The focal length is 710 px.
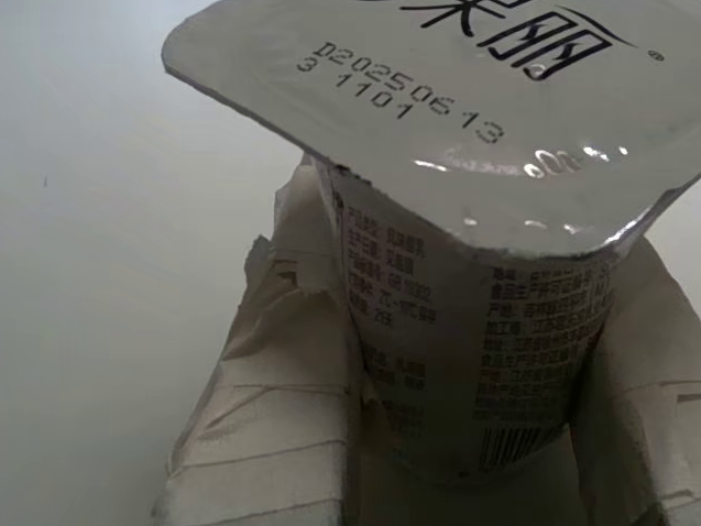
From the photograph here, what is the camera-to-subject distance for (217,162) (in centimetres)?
34.6

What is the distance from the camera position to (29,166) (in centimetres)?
35.0

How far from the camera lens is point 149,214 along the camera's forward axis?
32.1 centimetres

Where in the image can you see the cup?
(473, 276)

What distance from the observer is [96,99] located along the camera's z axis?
1.292 ft
